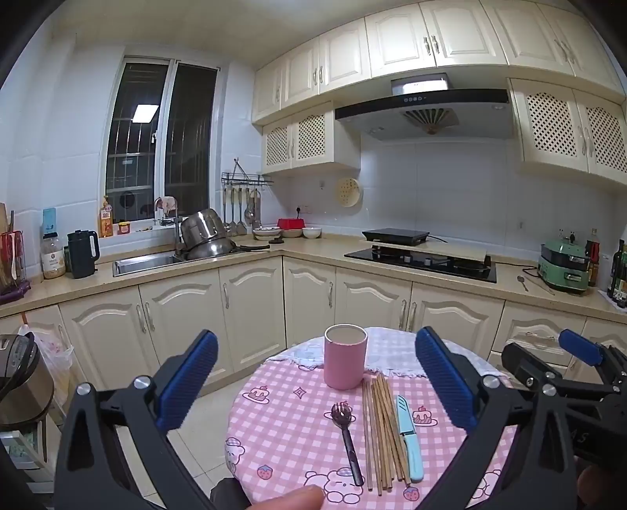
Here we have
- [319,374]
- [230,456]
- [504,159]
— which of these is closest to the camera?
[230,456]

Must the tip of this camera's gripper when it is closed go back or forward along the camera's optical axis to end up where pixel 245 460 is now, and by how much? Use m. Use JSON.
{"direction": "forward", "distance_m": 0.122}

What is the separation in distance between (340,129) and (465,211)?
37.11 inches

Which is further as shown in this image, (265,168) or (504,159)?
(265,168)

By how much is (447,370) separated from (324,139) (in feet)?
5.227

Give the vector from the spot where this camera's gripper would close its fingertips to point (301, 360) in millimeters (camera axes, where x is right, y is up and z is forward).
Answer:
(-33, -188, 390)

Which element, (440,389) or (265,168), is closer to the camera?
(440,389)

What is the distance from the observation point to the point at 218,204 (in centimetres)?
171.2

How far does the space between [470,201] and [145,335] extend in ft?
6.162

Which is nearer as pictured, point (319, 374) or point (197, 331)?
point (319, 374)

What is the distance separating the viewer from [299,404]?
38.7 centimetres

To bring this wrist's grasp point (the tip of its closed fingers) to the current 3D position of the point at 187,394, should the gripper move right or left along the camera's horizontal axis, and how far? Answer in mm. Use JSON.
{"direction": "left", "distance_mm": 51}

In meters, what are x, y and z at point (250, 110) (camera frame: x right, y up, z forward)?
(-0.552, 1.286, 1.695)

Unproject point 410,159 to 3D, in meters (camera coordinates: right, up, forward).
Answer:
(0.619, 0.669, 1.387)

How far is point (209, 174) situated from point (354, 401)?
5.956 ft

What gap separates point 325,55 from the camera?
1.136m

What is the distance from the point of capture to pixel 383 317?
107.2 cm

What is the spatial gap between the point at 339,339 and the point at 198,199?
1.635 m

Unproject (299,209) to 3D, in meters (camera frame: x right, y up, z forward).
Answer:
(-0.150, 0.477, 2.126)

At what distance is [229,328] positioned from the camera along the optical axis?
125.6 centimetres

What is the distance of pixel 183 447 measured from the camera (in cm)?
78.5

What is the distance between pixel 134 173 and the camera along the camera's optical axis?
47.81 inches

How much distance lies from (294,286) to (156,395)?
4.577 ft

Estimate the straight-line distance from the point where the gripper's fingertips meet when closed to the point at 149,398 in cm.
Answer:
9.3

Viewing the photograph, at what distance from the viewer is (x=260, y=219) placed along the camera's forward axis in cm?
199.2

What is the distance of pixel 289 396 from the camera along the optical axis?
1.337 ft

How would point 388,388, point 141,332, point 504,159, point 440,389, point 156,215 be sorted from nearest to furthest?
point 440,389 → point 388,388 → point 141,332 → point 504,159 → point 156,215
